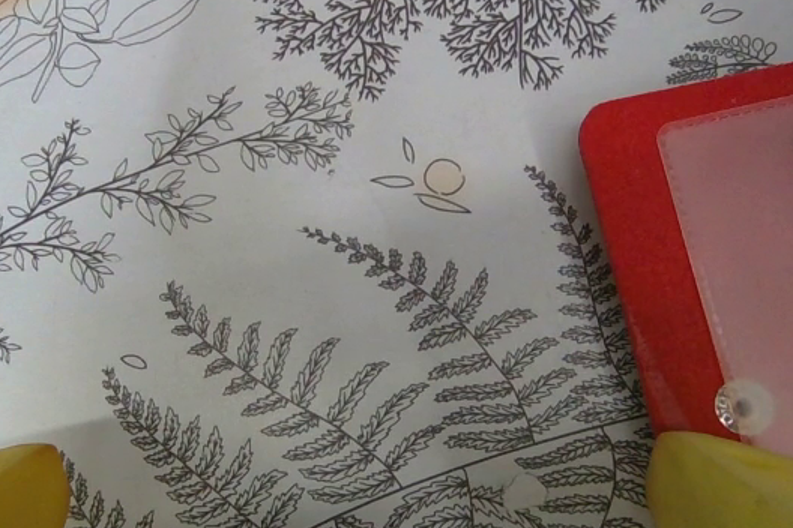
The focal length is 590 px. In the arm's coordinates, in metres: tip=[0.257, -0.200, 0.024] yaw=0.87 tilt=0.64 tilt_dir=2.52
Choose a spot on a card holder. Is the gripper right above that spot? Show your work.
Card holder: at (741, 167)
Where the gripper would land: (359, 457)
Offset right in the picture ≈ 0.067 m
Offset up in the picture ≈ 0.048 m
Picture right, in the arm's axes = (cos(yaw), sin(yaw)) = (cos(0.87), sin(0.87)) = (0.645, 0.764)
Picture up, in the arm's axes = (-sin(yaw), cos(yaw)) = (-0.764, 0.645)
Move = offset right × picture right + offset up × picture up = 0.067 × (0.645, 0.764) + 0.048 × (-0.764, 0.645) = (0.007, 0.082) m
Goal = tip + move = (0.257, -0.200) + (0.007, 0.082) = (0.264, -0.118) m
Distance to move = √(0.007² + 0.082²) = 0.082 m
Lined up (within 0.02 m)? 0.082 ≥ 0.02, so no
